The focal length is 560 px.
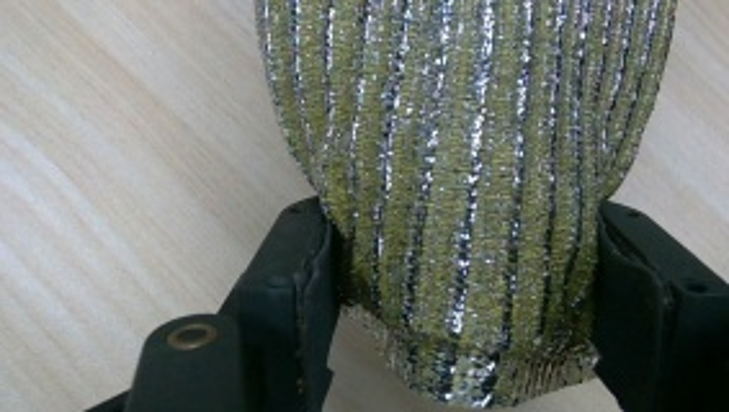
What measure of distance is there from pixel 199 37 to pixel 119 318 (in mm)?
74

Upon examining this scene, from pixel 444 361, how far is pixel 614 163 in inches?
1.59

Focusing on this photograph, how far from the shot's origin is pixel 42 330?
0.453ft

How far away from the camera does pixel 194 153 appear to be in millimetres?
146

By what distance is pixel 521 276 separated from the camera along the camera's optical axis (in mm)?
77

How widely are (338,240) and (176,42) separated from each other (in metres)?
0.091

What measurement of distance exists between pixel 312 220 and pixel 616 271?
0.047 m

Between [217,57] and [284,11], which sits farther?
[217,57]

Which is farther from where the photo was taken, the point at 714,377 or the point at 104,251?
the point at 104,251

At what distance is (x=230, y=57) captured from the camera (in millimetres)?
151

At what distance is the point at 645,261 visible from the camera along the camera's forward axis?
0.244ft

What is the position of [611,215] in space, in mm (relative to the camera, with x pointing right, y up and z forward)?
(40, -1, 88)

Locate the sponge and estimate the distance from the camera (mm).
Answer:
(470,91), 71 mm

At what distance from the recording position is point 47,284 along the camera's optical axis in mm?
140

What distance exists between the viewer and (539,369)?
0.276 feet

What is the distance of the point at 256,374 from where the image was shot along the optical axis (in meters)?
0.074

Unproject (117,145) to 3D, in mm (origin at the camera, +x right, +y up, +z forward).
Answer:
(-62, 15, 146)

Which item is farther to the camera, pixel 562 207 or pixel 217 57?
pixel 217 57
